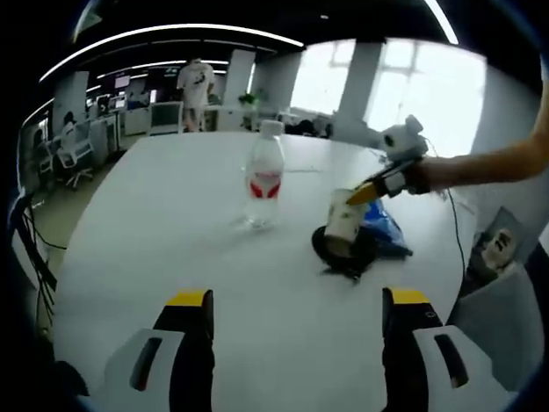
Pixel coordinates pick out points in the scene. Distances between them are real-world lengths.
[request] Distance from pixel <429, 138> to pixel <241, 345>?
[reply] Estimated: 2651 millimeters.
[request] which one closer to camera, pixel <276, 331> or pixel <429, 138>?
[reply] It's pixel <276, 331>.
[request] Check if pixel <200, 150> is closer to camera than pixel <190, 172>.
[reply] No
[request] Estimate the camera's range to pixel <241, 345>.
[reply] Roughly 153 millimeters from the viewpoint.
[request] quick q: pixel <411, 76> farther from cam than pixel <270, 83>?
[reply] No
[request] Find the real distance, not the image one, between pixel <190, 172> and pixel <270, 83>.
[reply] About 5406 millimeters.
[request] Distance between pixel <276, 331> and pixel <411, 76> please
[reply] The distance is about 3033 millimeters.
